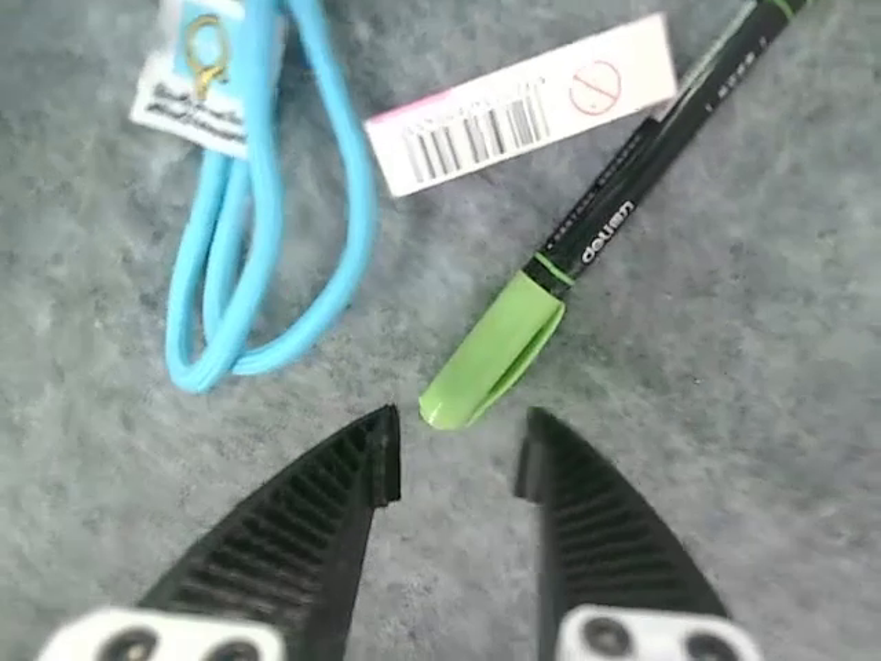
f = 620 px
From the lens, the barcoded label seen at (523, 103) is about 122 mm away.
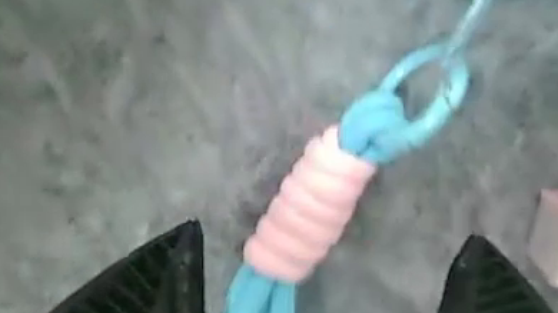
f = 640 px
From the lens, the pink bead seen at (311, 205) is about 136 mm away.
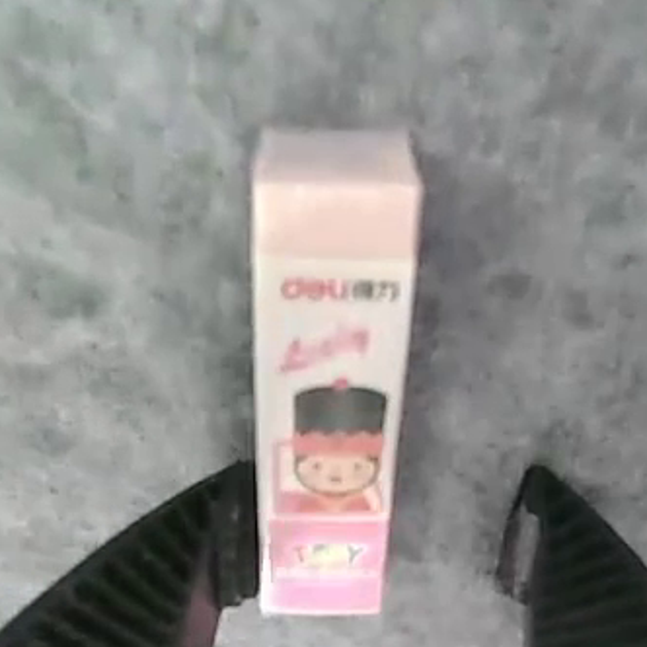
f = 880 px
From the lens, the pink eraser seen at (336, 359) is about 89 mm away.
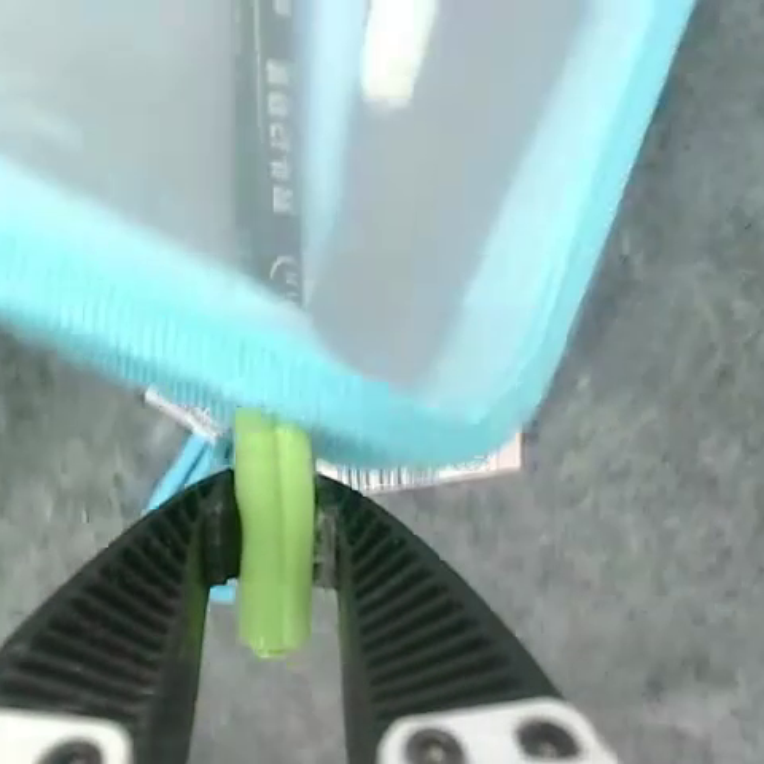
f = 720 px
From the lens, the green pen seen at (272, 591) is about 122 mm away.
